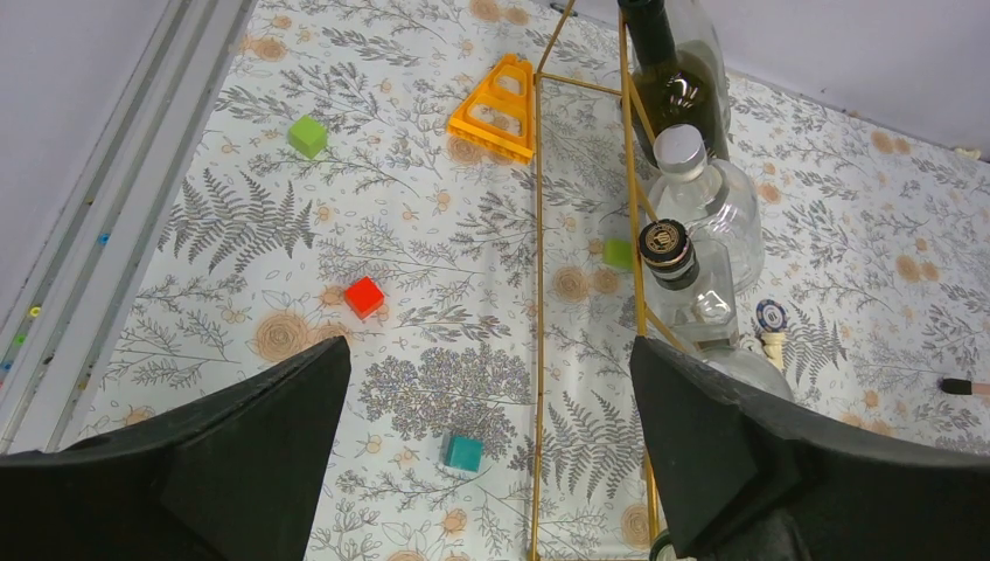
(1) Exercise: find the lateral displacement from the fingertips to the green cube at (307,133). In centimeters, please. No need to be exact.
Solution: Around 18cm left.
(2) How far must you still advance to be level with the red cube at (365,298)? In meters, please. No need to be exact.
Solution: Something like 0.19m.
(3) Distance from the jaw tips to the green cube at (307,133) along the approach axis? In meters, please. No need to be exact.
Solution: That'd be 0.33m.
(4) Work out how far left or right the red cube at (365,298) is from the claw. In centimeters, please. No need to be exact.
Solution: Looks like 11cm left.
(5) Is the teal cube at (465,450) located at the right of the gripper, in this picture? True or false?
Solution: False
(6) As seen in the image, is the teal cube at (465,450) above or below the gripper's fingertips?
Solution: In the image, the teal cube at (465,450) is below the gripper's fingertips.
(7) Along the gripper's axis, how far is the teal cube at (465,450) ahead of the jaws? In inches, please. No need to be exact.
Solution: The teal cube at (465,450) is 3in ahead.
